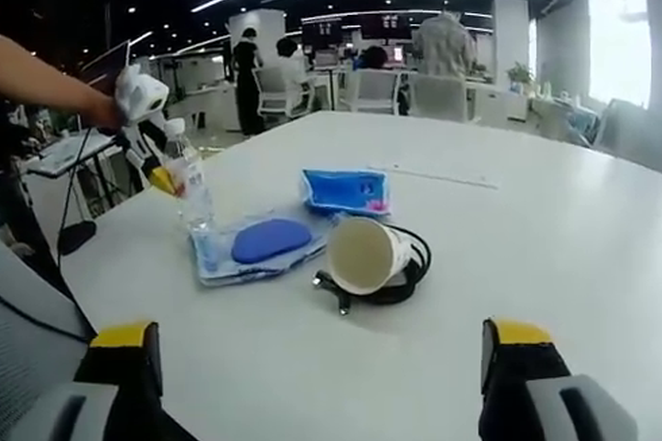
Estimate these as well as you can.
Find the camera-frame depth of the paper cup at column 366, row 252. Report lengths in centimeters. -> 25.9 cm.
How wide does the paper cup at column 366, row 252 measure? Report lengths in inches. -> 2.9 in.
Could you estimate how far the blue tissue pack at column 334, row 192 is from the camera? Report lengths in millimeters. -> 441 mm.
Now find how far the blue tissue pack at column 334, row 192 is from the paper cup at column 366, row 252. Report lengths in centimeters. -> 19.4 cm.
